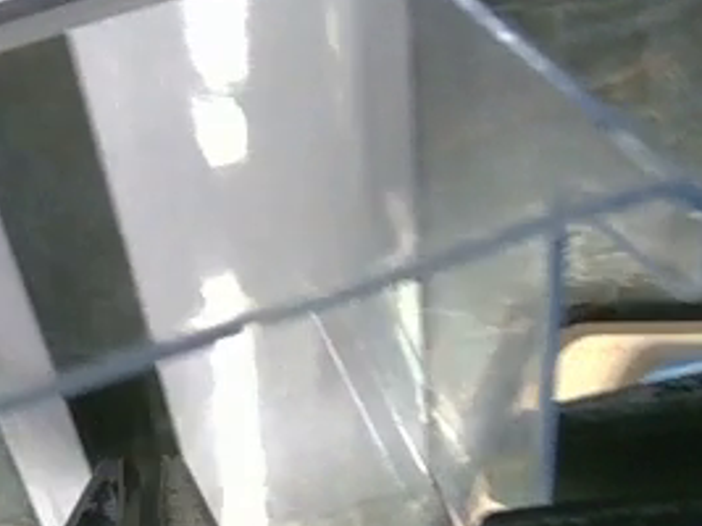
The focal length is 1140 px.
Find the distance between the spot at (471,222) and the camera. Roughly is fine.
0.16 metres
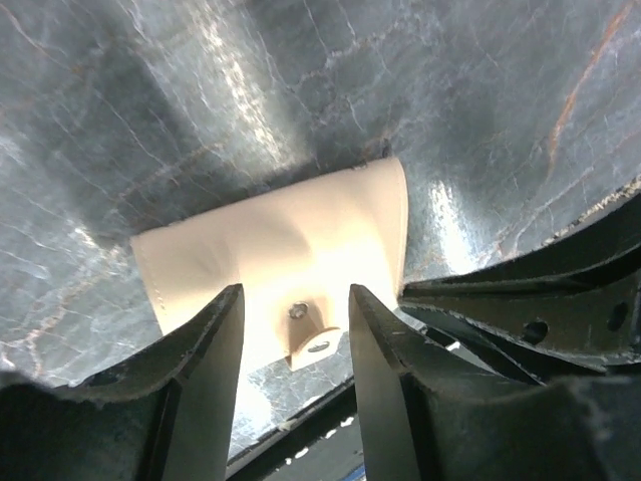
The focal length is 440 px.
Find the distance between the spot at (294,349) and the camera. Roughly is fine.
0.19 metres
